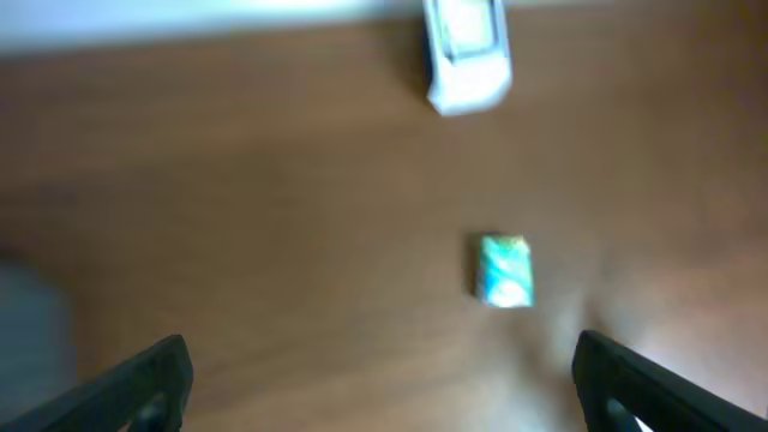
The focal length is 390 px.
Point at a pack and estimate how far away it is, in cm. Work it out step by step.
Position in the image: (504, 270)
Opposite edges: (505, 237), (505, 307)
Apparent size = 307 - 237 = 70 px
Physical size: about 8.2 cm
Distance = focal length * physical size / apparent size = 390 * 8.2 / 70 = 45.7 cm
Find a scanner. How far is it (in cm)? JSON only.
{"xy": [467, 54], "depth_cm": 44.1}
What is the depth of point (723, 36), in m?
0.606
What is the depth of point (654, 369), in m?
0.073
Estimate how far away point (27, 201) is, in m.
0.398
